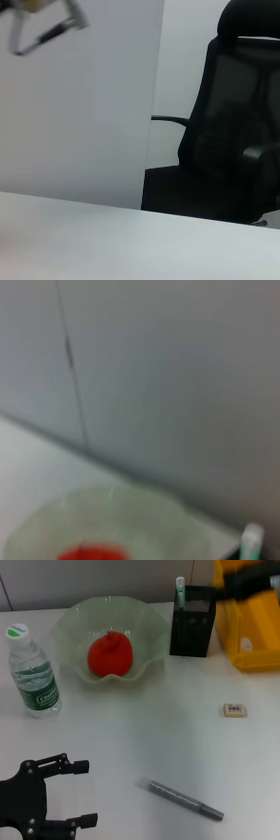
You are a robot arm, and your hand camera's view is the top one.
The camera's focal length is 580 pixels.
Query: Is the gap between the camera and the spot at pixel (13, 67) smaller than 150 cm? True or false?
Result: true
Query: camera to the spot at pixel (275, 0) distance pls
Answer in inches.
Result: 87 in from the camera.
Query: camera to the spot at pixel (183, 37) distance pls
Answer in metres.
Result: It's roughly 2.61 m from the lens.
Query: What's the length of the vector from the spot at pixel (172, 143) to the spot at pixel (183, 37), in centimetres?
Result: ~49 cm
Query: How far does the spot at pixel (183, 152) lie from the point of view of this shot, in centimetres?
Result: Estimated at 243 cm.
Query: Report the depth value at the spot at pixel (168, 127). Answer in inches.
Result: The spot at pixel (168, 127) sits about 108 in away.
